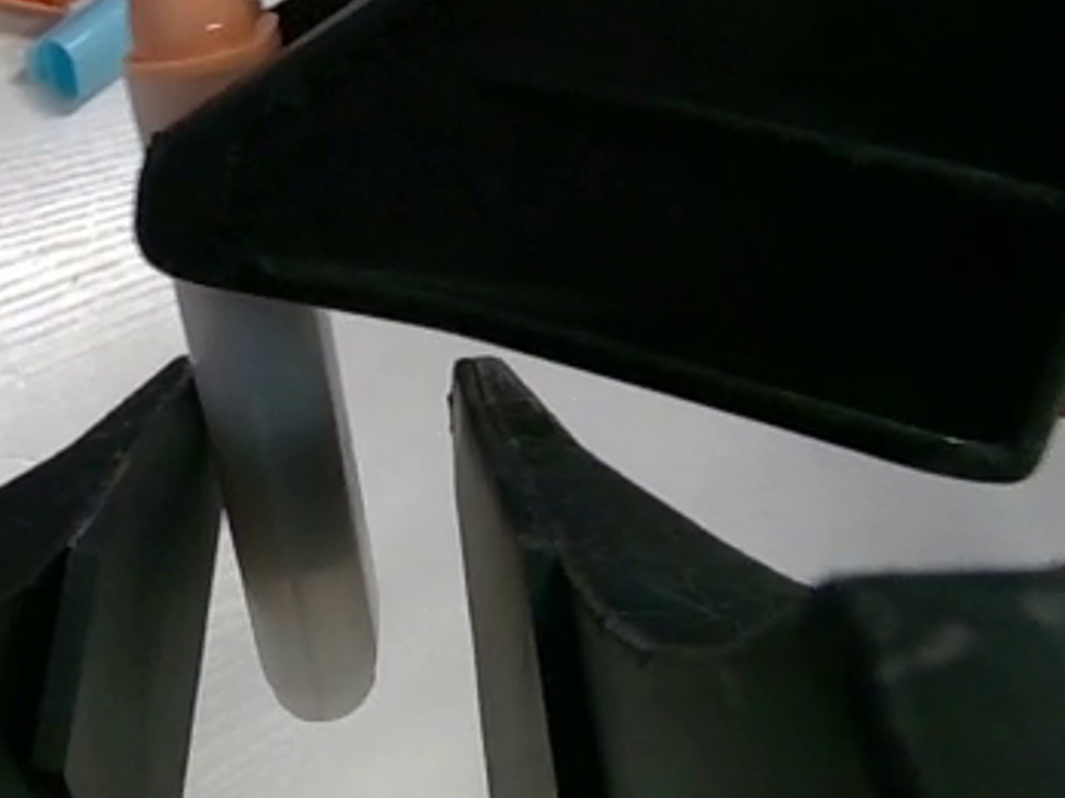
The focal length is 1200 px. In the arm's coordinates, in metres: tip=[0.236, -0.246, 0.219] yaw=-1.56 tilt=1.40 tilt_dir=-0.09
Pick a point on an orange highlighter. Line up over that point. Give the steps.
Orange highlighter: at (203, 32)
Spot straight below the gripper: (338, 376)
Gap right in the picture ≈ -0.034 m
Gap up in the picture ≈ 0.013 m
Picture right, in the arm's axes = (cos(yaw), sin(yaw)) = (cos(-1.56), sin(-1.56)) = (0.011, -1.000)
Picture up, in the arm's axes = (-sin(yaw), cos(yaw)) = (1.000, 0.011)
Move = gap right × picture right + gap up × picture up = -0.034 × (0.011, -1.000) + 0.013 × (1.000, 0.011) = (0.013, 0.034) m
Goal = tip + move = (0.236, -0.246) + (0.013, 0.034) = (0.249, -0.212) m
Length of the move = √(0.013² + 0.034²) = 0.036 m
Already lined up (within 0.02 m)? 0.036 ≥ 0.02, so no
